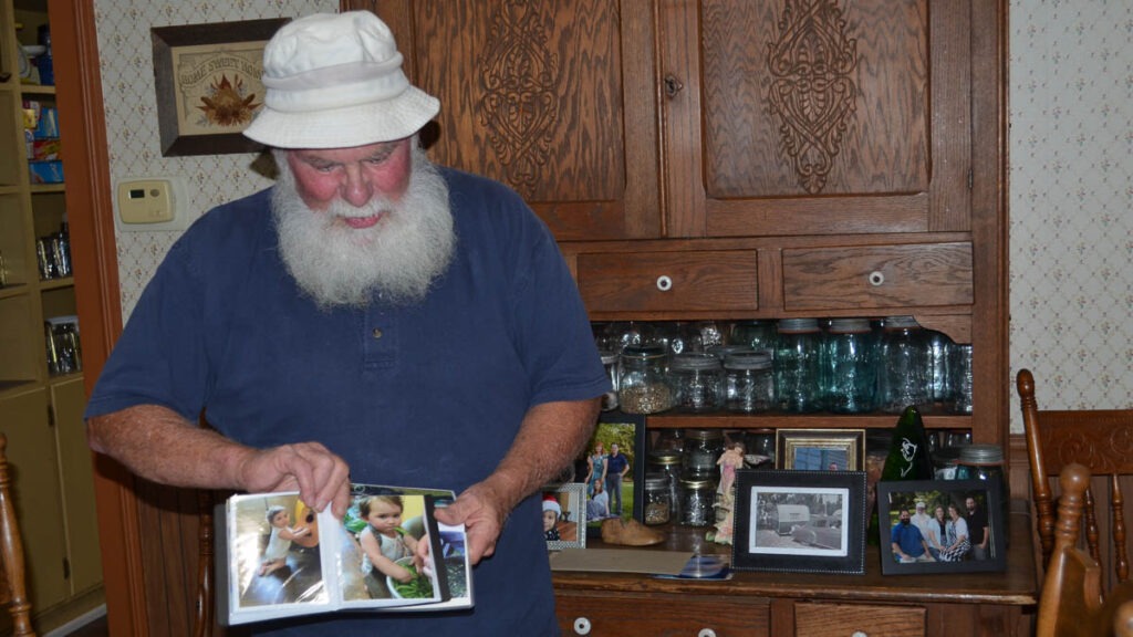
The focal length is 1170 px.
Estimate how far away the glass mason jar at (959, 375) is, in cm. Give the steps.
Edge pixels: (960, 344), (961, 414)
Actual size ≈ 15.1 cm
Size in pixels = √((961 − 960)² + (414 − 344)²) = 70 px
Distance from the camera = focal length × actual size / size in pixels = 1170 × 15.1 / 70 = 252.4 cm
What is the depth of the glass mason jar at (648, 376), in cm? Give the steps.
Edge pixels: (645, 345), (645, 415)
Actual size ≈ 15.7 cm
Size in pixels = 415 − 345 = 70 px
Distance from the camera = focal length × actual size / size in pixels = 1170 × 15.7 / 70 = 262.4 cm
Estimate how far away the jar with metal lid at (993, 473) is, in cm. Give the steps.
Edge pixels: (991, 444), (1006, 546)
Actual size ≈ 20.5 cm
Size in pixels = √((1006 − 991)² + (546 − 444)²) = 103 px
Distance from the camera = focal length × actual size / size in pixels = 1170 × 20.5 / 103 = 232.9 cm
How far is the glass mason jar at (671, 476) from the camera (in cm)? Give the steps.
Edge pixels: (670, 449), (670, 517)
Actual size ≈ 15.6 cm
Size in pixels = 517 − 449 = 68 px
Distance from the camera = focal length × actual size / size in pixels = 1170 × 15.6 / 68 = 268.4 cm
